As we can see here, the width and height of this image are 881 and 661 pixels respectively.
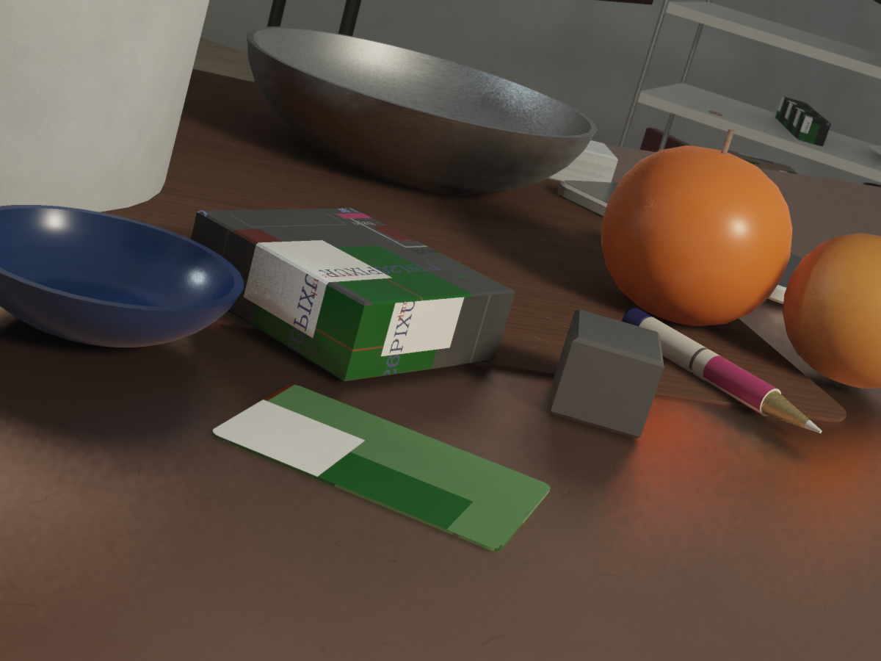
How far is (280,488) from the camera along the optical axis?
0.390 meters

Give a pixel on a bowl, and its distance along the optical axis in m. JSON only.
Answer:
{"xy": [109, 275], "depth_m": 0.484}

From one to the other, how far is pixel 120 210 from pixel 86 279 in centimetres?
10.1

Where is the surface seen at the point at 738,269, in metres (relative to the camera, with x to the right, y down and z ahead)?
(0.119, -0.024, 0.598)

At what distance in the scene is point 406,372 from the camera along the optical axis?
0.496 m

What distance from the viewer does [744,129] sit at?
7.802ft

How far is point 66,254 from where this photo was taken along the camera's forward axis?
48.2 cm

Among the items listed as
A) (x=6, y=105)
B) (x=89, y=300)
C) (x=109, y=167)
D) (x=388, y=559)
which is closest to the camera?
(x=388, y=559)

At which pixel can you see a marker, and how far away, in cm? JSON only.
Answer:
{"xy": [721, 372], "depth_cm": 55.9}

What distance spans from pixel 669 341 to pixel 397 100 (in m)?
0.309

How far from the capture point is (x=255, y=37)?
754mm

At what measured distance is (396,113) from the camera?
674mm

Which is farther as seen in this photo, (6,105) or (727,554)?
(6,105)

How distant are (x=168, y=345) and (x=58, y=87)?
0.122 metres

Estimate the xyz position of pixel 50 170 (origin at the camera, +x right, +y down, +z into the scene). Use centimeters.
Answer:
(-14.0, -5.8, 54.0)

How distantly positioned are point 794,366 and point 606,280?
9.5 centimetres

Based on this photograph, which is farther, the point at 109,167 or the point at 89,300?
the point at 109,167

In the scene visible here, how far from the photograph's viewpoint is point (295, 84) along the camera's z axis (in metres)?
0.692

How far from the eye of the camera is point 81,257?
484 millimetres
